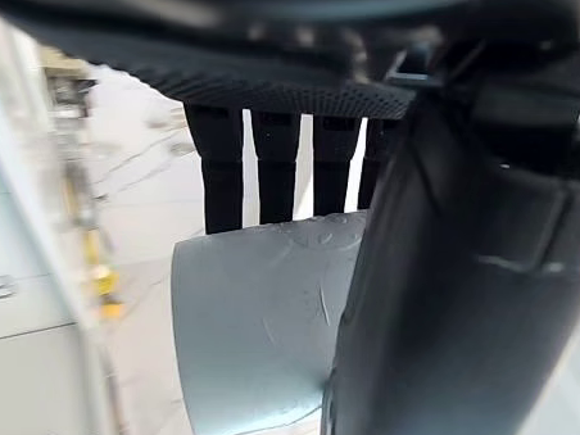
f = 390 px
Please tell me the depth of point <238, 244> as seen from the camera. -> 111 mm from the camera.
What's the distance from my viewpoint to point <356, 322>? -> It's 66 mm away.
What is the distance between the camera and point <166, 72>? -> Point <166, 72> sits about 65 mm away.
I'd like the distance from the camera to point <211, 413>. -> Maybe 100 mm.
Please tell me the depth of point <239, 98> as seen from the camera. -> Looks like 91 mm.
